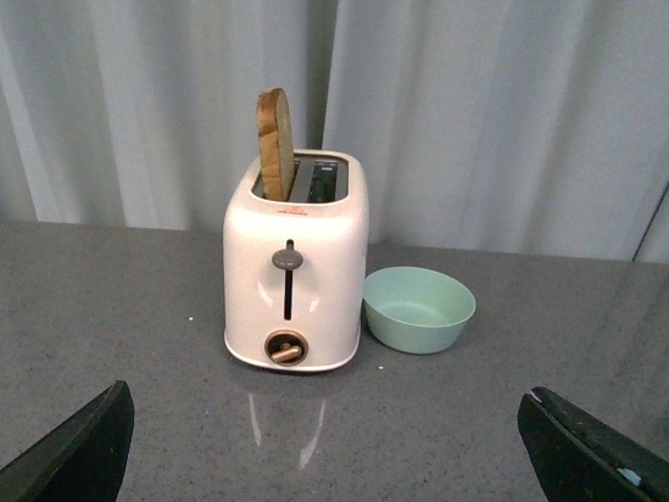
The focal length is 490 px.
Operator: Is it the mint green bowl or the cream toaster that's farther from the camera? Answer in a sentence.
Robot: Comparing the mint green bowl with the cream toaster, the object at greater depth is the mint green bowl.
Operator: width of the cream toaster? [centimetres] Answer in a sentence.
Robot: The breadth of the cream toaster is about 11.9cm.
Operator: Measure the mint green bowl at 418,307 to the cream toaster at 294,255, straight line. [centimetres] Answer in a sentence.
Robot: The real-world distance between the mint green bowl at 418,307 and the cream toaster at 294,255 is approximately 25.8cm.
